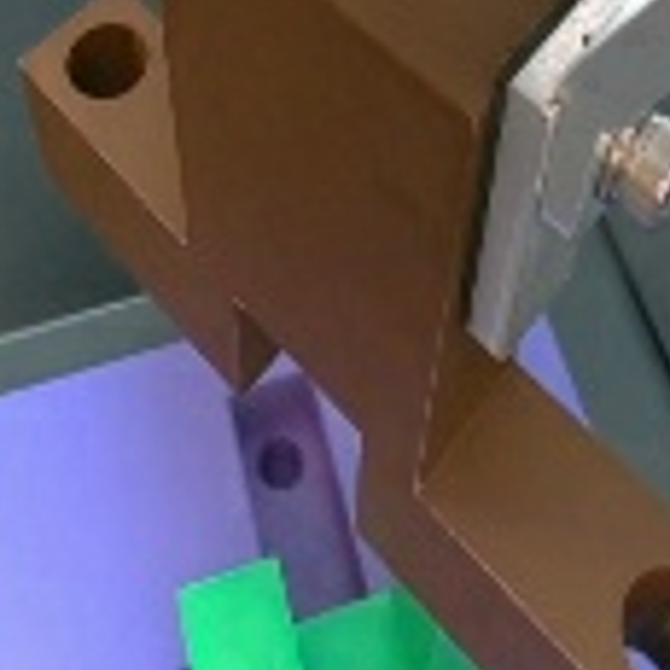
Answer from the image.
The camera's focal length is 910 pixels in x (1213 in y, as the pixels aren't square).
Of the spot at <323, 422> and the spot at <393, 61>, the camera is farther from the spot at <323, 422>.
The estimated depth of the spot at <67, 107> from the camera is 199 mm.
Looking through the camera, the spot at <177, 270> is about 192 mm away.
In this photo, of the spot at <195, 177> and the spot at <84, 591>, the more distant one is the spot at <84, 591>.
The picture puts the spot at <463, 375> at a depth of 151 mm.
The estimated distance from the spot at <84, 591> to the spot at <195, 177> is 183 mm.
